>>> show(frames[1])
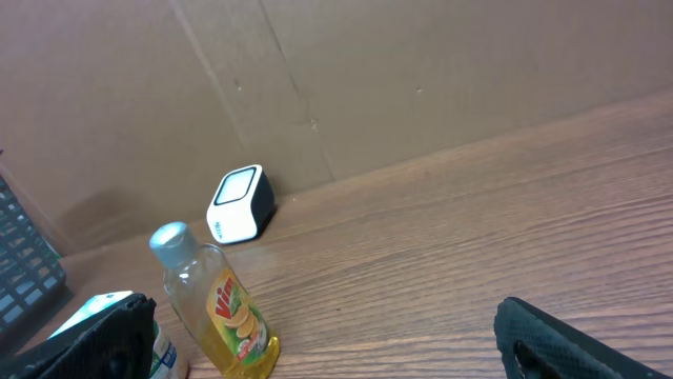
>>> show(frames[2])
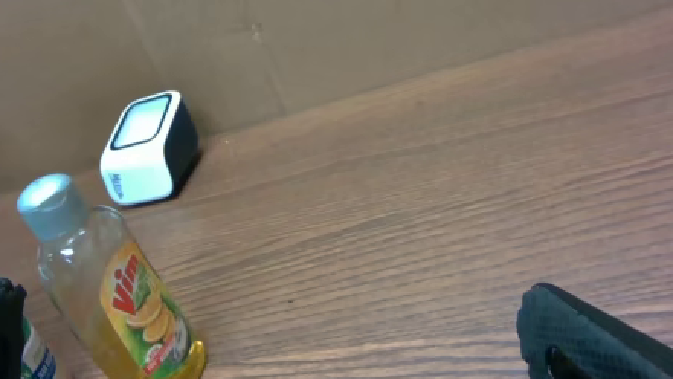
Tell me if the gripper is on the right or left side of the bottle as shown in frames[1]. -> right
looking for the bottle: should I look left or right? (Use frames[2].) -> left
